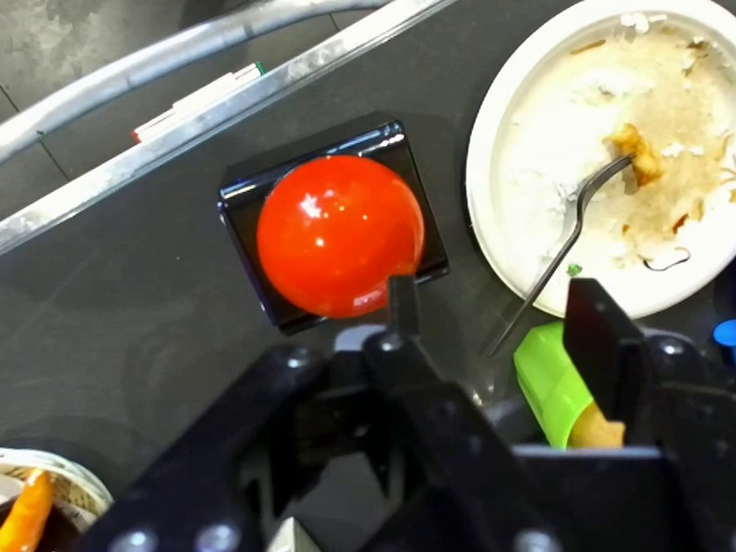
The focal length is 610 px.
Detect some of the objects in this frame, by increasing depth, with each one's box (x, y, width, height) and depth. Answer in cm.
- red ball: [257, 156, 167, 162]; 30.0 cm
- black square tray: [217, 116, 232, 219]; 32.1 cm
- green cup: [514, 322, 80, 126]; 38.8 cm
- food scrap: [606, 123, 58, 64]; 40.0 cm
- food scrap: [683, 37, 26, 40]; 40.2 cm

